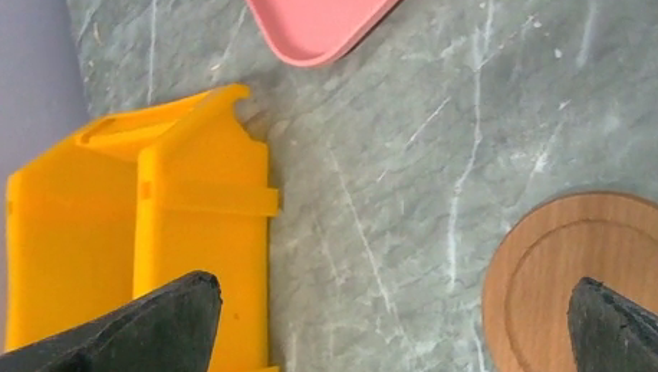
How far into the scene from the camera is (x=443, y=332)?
25.9 centimetres

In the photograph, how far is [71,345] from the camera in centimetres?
10.3

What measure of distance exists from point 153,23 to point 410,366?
0.896 feet

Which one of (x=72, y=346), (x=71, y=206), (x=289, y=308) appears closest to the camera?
(x=72, y=346)

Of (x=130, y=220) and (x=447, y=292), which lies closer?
(x=447, y=292)

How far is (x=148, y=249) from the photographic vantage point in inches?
10.37

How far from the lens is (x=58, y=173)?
350mm

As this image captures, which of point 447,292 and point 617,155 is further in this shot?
point 447,292

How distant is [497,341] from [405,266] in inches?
2.25

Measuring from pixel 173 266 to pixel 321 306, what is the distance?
73 mm

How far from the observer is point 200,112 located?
29.4 cm

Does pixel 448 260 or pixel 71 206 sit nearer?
pixel 448 260

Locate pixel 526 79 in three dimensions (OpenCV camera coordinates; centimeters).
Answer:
(8.0, -4.3, 24.4)

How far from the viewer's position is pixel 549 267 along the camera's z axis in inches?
8.80

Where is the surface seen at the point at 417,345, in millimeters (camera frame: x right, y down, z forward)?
(39, 70, 266)

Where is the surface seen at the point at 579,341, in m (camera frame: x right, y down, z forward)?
(0.056, 0.035, 0.132)

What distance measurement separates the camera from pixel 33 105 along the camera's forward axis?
1.495 feet

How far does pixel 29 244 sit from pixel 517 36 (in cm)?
26.0

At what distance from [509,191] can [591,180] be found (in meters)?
0.03

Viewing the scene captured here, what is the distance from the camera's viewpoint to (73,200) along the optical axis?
0.35 meters

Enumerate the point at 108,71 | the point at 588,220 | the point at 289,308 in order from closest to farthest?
1. the point at 588,220
2. the point at 289,308
3. the point at 108,71

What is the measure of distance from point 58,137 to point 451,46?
305 millimetres

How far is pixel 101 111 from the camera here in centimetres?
44.3
